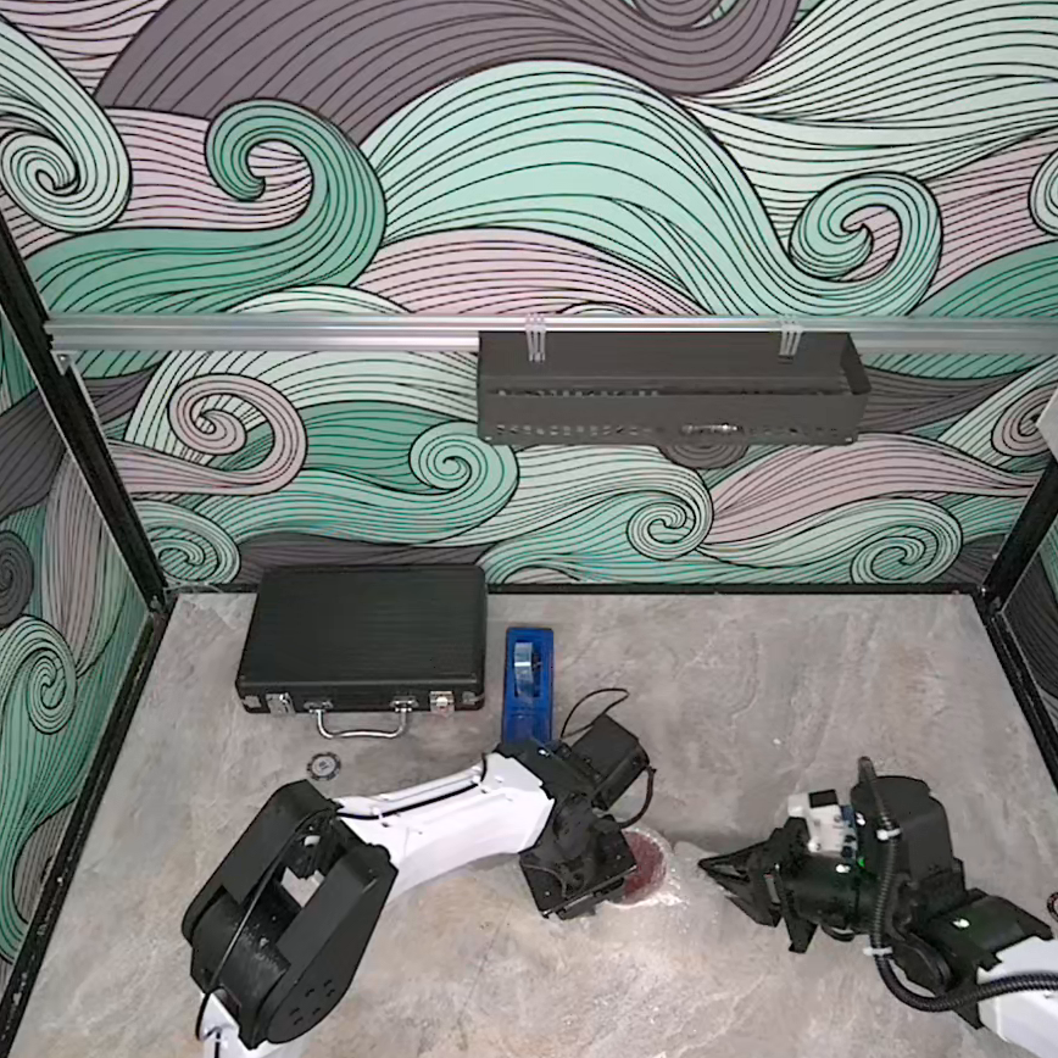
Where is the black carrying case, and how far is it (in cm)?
(419, 645), 110.1 cm
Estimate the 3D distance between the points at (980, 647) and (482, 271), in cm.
80.1
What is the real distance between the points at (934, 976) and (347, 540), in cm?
91.1
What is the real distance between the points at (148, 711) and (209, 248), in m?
0.55
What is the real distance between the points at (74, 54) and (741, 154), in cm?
60.9
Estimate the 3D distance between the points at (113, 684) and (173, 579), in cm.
18.0
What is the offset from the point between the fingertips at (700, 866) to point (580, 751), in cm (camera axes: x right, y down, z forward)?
-11.2, -11.0, -5.2
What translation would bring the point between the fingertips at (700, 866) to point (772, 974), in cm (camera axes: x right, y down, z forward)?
8.7, 12.7, 7.7
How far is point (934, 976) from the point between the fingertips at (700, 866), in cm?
24.3
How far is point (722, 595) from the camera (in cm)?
124.6
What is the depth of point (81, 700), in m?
1.10
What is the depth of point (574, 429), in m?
1.05
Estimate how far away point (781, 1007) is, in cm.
87.1
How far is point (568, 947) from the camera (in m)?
0.91
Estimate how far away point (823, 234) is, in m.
0.91
